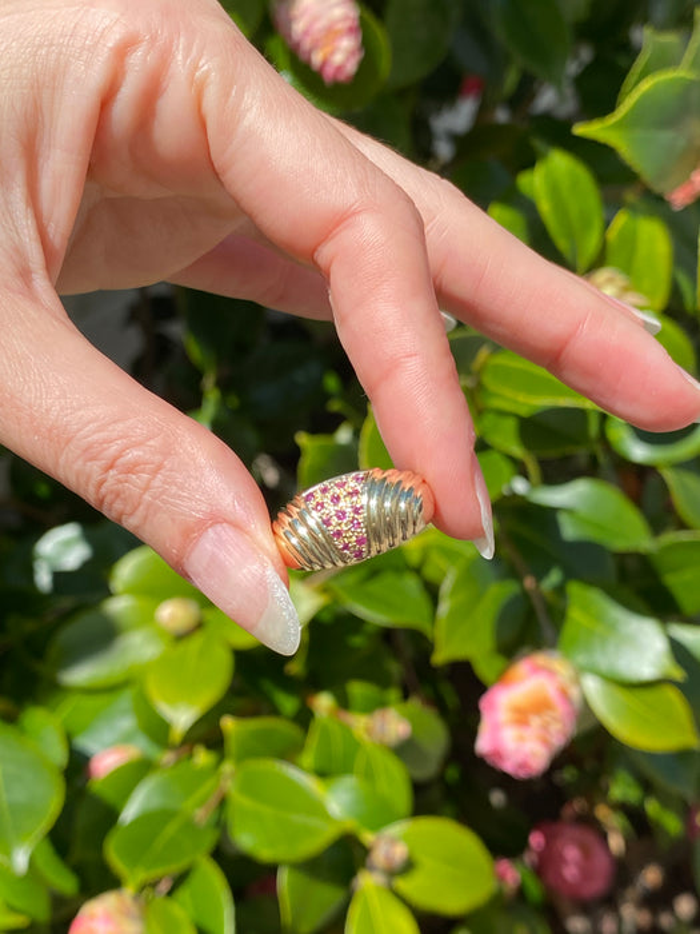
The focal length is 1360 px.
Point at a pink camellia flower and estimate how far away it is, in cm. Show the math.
Pixel: (528, 714)
Endpoints: (500, 769), (559, 655)
Span in the image = sqrt((559 - 500)^2 + (769 - 655)^2) = 128 px
Physical span ≈ 4.4 cm
Depth = focal length * physical span / span in the image = 1360 * 4.4 / 128 = 46.8 cm
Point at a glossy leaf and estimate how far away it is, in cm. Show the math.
Pixel: (594, 513)
Endpoints: (518, 483), (651, 538)
Span in the image = sqrt((651 - 518)^2 + (538 - 483)^2) = 144 px
Physical span ≈ 5.2 cm
Depth = focal length * physical span / span in the image = 1360 * 5.2 / 144 = 49.1 cm
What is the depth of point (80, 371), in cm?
33.8
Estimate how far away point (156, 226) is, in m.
0.456
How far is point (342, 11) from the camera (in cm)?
46.1
